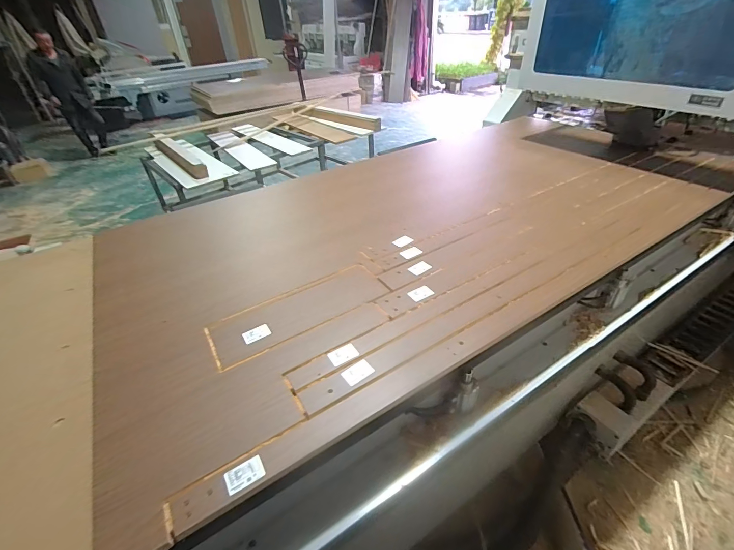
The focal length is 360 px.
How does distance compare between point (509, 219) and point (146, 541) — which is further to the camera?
point (509, 219)

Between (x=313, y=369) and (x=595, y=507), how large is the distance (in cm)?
134.4

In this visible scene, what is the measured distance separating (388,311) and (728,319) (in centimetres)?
177.5

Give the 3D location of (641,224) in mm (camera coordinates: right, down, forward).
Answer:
(915, -167, 1190)

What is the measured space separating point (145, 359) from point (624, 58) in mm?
1906

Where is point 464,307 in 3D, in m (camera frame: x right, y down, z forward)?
(0.247, 0.082, 0.904)

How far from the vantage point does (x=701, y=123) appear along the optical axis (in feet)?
5.916

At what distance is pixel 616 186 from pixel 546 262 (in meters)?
0.671

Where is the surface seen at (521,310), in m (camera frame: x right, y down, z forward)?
(0.385, 0.089, 0.884)

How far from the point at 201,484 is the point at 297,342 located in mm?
335

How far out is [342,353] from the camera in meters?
0.806

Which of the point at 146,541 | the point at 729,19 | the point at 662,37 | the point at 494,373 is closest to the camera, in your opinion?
the point at 146,541

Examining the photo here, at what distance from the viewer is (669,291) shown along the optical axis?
1177 millimetres

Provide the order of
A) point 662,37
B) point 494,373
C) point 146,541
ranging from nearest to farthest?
1. point 146,541
2. point 494,373
3. point 662,37

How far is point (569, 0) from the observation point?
1.498 meters

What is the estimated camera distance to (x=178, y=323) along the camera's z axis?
928 millimetres

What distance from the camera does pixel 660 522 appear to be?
1.330 m

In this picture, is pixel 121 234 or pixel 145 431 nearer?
pixel 145 431

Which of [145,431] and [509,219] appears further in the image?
[509,219]

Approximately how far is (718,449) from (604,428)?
2.466 feet

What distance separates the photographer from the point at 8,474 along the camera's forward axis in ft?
2.455

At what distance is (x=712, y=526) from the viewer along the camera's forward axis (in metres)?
1.307

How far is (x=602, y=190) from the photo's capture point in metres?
1.387
